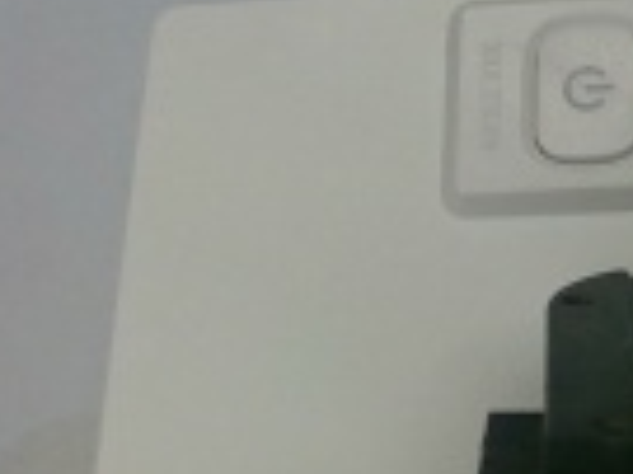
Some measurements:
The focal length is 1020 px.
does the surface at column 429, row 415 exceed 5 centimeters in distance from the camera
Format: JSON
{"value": true}

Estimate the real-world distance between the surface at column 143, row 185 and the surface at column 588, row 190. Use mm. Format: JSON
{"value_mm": 60}

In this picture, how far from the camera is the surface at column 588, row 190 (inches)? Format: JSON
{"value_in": 5}

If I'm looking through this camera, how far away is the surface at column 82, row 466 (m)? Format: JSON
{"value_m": 0.16}

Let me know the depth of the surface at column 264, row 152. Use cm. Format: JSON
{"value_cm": 14}

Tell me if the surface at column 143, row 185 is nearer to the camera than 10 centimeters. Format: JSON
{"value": false}

